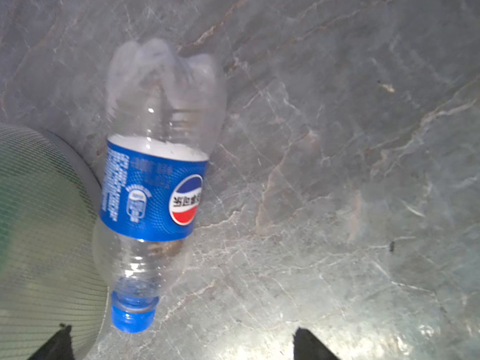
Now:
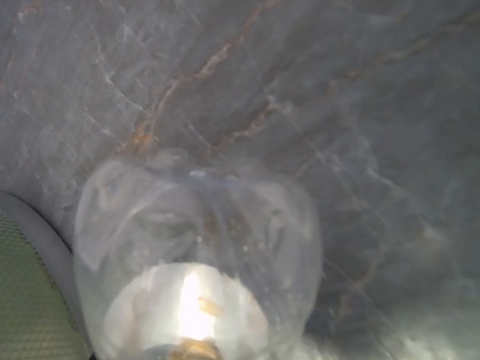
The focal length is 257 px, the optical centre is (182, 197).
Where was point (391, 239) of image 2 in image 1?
[293, 138]
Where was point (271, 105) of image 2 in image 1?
[236, 63]
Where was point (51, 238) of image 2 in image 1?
[77, 157]
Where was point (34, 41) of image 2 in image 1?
[77, 11]
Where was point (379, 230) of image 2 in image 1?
[288, 134]
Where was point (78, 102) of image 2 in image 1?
[109, 57]
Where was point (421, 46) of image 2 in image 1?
[308, 35]
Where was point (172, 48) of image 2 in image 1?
[180, 25]
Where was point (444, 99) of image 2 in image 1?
[318, 62]
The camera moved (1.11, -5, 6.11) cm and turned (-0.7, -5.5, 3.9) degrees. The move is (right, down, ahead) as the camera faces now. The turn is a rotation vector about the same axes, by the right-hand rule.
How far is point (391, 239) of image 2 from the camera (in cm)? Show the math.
Same point in image 1: (293, 138)
Lens distortion: small
Corrected for the turn = (293, 138) rotated by (0.7, 5.5, -3.9) degrees = (319, 123)
Parallax in y = 123 - 239 = -116 px
Pixels from centre = 123 - 197 = -74 px
Depth = (focal length * move down - pixels from centre * move ahead) / parallax = (257 * (-5) - (-74) * 6.11) / (-116) = (-1285 - (-452.14)) / (-116) = -832.86 / (-116) = 7.2 cm
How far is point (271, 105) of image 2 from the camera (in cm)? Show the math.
Same point in image 1: (236, 63)
Lens distortion: small, but non-square pixels can throw off triangulation
Depth ≈ 8.9 cm
